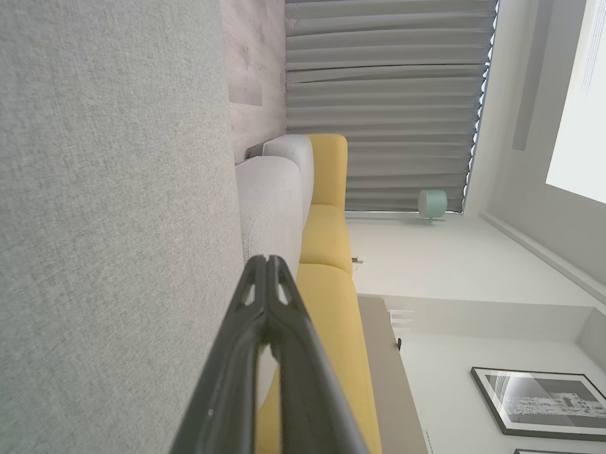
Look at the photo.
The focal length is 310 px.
the spot at (394, 58) distance from lens: 10.9 feet
the spot at (403, 43) distance to camera: 10.8 feet
range to the spot at (250, 132): 6.3 feet
the spot at (260, 181) distance from viewpoint: 3.2 feet
closer to viewer the spot at (410, 396) vs the spot at (416, 314): the spot at (410, 396)
camera range to the spot at (158, 301): 0.6 feet
true distance the spot at (416, 314) to the spot at (403, 43): 8.9 feet
